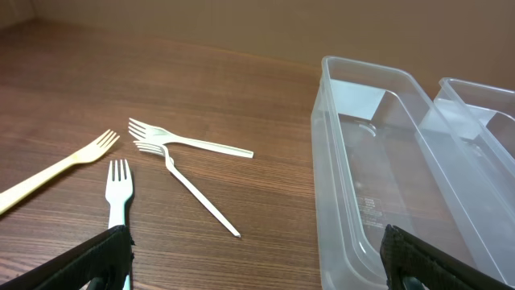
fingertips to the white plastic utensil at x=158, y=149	26.2 cm
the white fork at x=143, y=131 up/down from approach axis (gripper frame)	Down by 6.4 cm
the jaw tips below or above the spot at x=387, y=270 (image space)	Above
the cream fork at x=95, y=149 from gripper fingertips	28.9 cm
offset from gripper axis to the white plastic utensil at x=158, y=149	Left by 12.4 cm, down by 7.5 cm
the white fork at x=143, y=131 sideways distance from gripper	Left by 15.2 cm
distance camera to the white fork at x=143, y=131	34.7 cm
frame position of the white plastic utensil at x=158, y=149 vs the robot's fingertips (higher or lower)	Higher
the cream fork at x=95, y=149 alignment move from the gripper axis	Left by 19.3 cm, down by 6.7 cm
